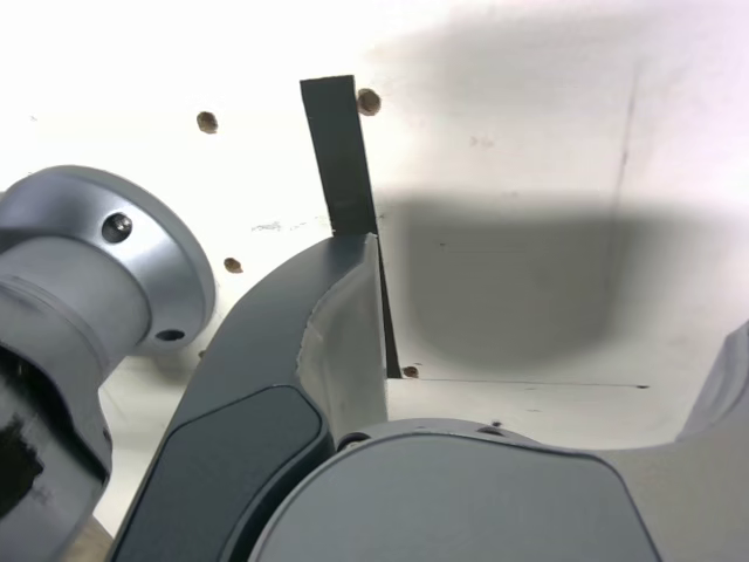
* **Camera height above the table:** 167 mm
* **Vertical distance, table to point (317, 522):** 141 mm
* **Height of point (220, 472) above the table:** 135 mm
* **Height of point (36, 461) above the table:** 98 mm
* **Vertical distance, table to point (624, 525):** 138 mm
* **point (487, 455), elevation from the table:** 131 mm
